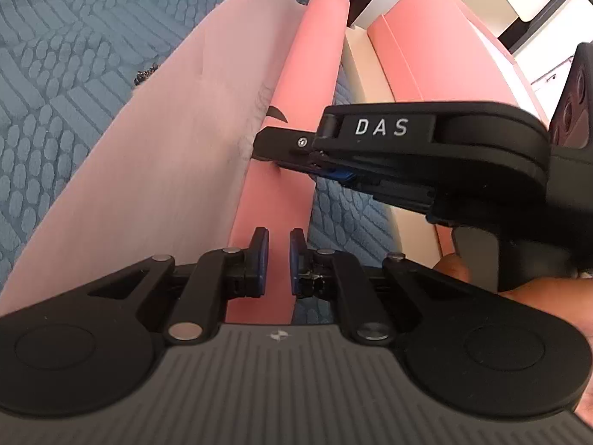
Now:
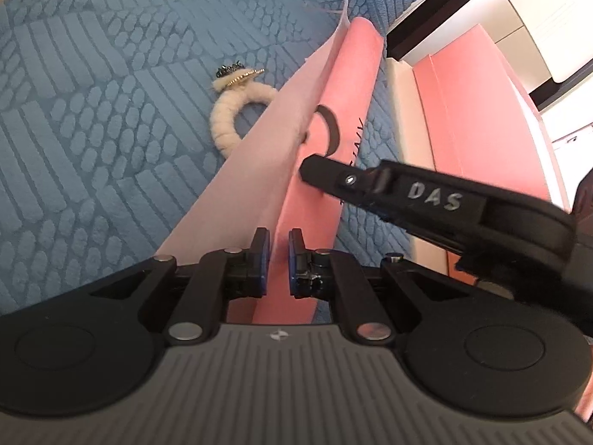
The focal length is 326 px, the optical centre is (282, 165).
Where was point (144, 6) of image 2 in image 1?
[56, 28]
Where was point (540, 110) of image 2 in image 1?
[512, 53]
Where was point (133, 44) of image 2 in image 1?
[46, 71]
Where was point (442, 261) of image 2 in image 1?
[431, 234]
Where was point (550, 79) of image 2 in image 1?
[518, 19]
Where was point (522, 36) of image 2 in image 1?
out of view
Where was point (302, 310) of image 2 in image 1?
hidden
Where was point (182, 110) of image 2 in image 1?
[103, 129]
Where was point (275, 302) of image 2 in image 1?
hidden
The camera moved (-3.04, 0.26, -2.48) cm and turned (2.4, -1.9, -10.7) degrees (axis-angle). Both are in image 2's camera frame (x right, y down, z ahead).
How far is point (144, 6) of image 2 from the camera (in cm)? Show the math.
In image 1: (56, 28)
Lens distortion: too large to triangulate
Depth by eye ≈ 20.7 cm
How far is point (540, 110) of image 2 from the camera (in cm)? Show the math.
In image 1: (512, 53)
Lens distortion: too large to triangulate
Depth by eye ≈ 48.4 cm
